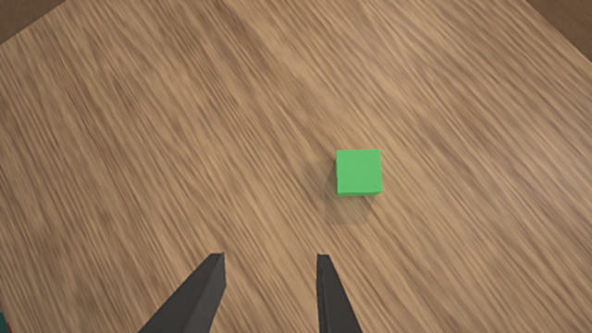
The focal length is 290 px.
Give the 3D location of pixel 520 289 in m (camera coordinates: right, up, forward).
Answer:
(0.164, -0.090, 0.208)

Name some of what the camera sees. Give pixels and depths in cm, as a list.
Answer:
- block (358, 172): 20.5 cm

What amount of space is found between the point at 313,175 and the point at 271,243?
0.217 ft

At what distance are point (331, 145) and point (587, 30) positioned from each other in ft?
4.05

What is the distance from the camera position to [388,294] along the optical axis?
0.22 meters

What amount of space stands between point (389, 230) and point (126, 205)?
8.97 inches

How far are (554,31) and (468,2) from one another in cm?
7.3

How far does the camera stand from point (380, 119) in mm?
242

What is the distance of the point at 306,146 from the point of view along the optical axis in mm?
245

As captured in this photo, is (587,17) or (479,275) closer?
(479,275)

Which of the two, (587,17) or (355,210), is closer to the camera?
(355,210)

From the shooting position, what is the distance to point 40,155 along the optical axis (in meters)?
0.27

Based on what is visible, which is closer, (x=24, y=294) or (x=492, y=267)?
(x=492, y=267)

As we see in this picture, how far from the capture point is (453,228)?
0.723ft

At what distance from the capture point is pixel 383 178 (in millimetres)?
233

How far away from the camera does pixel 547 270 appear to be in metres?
0.21

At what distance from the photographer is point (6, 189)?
0.888 feet

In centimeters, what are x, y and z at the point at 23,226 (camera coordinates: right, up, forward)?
(-25.0, -5.5, 26.2)
